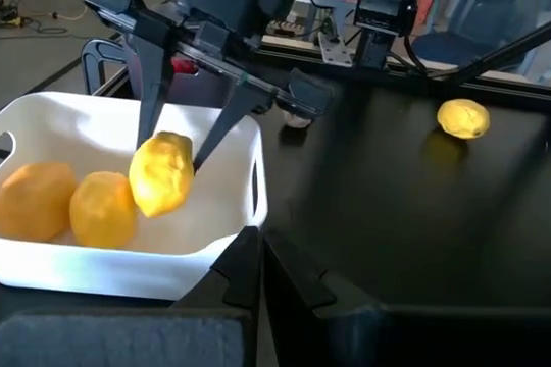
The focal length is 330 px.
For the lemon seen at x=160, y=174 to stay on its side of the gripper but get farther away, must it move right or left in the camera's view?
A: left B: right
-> A
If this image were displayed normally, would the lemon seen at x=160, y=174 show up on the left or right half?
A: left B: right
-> A
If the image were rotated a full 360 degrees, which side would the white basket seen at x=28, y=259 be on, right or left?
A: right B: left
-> B
